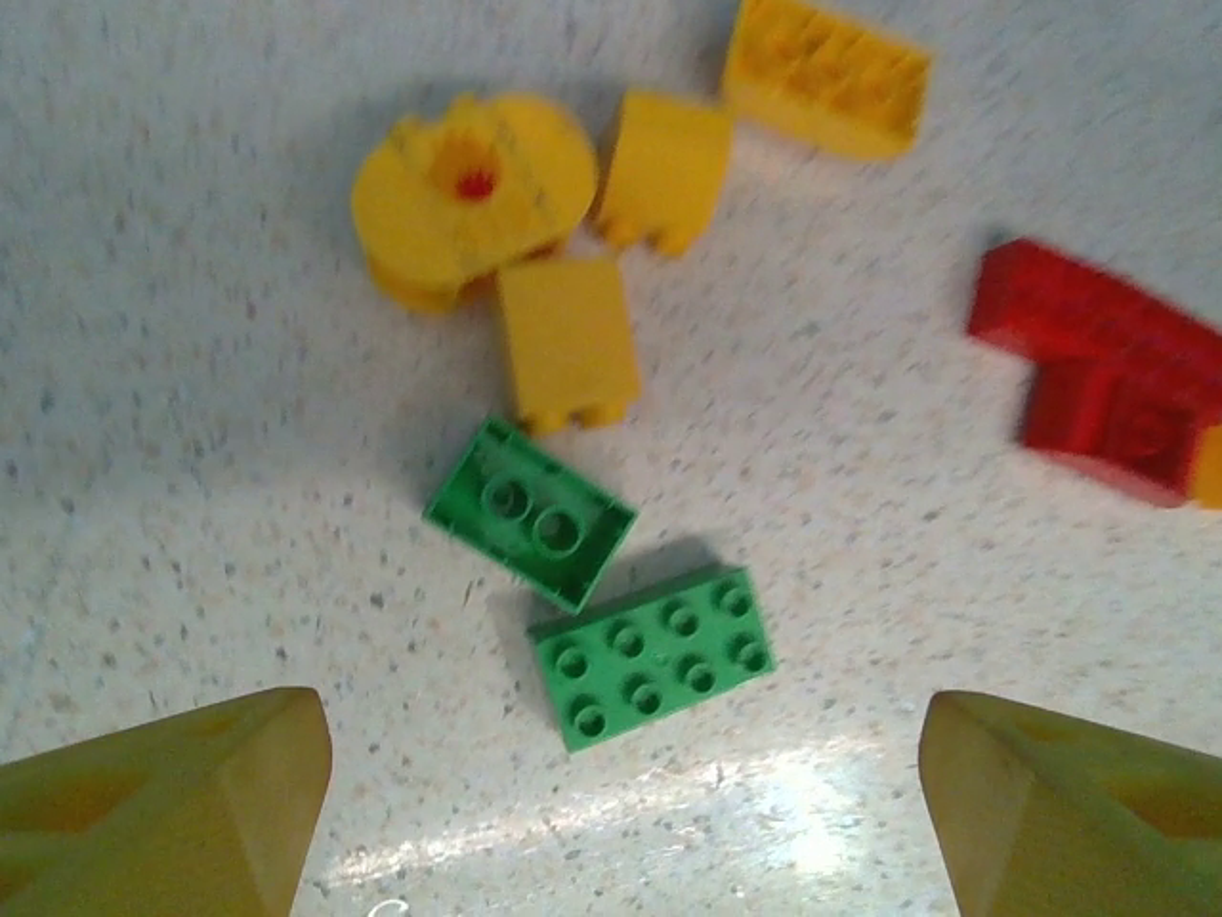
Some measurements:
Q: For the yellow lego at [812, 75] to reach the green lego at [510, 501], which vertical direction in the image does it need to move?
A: down
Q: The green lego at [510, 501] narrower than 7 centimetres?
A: yes
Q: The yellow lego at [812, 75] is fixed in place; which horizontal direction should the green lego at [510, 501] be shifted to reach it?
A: right
